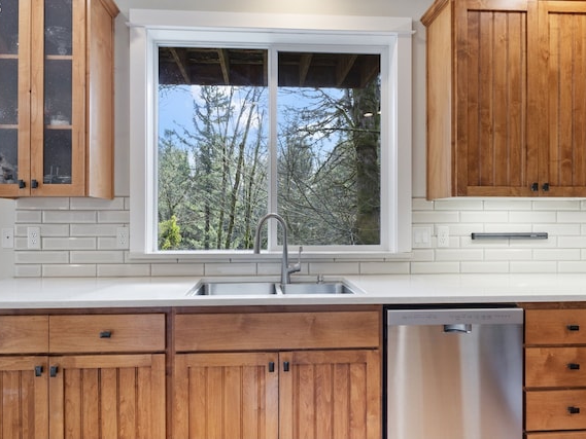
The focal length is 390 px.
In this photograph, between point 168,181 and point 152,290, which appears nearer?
point 152,290

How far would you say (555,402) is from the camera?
1.70 meters

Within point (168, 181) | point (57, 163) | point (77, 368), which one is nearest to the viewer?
point (77, 368)

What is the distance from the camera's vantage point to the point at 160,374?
1588 mm

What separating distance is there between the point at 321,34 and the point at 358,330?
1.64 metres

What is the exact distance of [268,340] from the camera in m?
1.62

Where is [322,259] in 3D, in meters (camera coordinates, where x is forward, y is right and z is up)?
(2.26, 0.17, -0.23)

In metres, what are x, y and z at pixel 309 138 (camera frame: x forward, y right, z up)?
(2.37, 0.10, 0.49)

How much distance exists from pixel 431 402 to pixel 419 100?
1.61 metres

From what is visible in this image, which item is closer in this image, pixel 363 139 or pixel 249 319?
pixel 249 319

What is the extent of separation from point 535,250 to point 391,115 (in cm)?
116

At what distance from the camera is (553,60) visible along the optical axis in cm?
200

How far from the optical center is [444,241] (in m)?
2.32

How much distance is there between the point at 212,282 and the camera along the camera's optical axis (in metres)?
2.13

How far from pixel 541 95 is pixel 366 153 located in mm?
920

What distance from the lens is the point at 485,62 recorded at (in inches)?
77.6

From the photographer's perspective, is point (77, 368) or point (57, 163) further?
point (57, 163)

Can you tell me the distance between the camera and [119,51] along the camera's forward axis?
7.07 ft

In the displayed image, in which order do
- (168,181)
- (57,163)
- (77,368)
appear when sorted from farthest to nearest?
1. (168,181)
2. (57,163)
3. (77,368)

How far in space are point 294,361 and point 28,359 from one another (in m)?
1.07

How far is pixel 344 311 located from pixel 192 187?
1.20 metres

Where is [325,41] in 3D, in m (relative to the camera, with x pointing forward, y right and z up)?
(2.32, 0.19, 1.05)

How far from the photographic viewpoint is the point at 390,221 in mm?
2338
